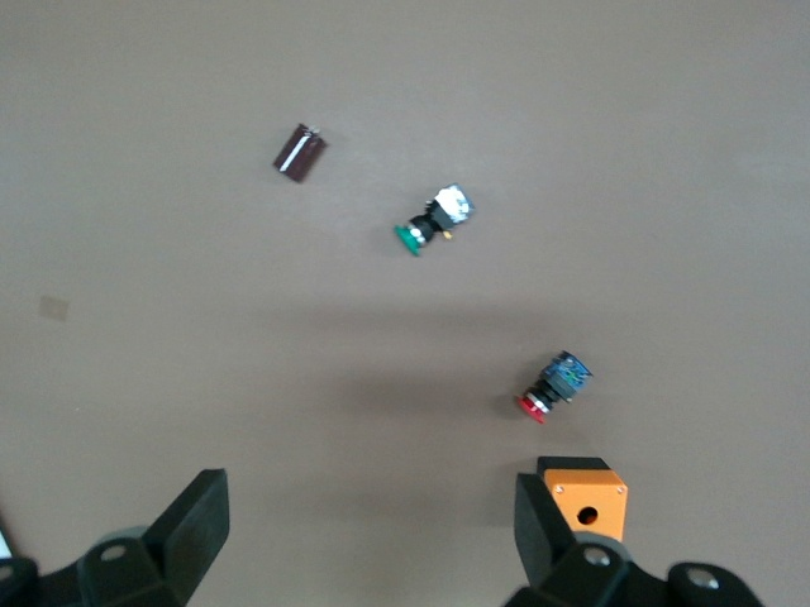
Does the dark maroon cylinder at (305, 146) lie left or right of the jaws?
left
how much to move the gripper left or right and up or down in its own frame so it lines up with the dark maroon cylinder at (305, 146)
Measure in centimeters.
8.7 cm to the left, 17.9 cm up
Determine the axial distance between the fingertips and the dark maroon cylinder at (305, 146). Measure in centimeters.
~34.3 cm
